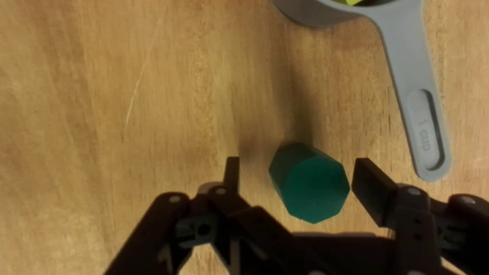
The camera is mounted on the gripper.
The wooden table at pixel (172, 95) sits 17.7 cm from the camera.
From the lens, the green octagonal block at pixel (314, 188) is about 15.1 cm away.
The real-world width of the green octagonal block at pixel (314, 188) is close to 5.0 cm.
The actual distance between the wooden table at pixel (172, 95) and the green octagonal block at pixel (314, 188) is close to 10.3 cm.
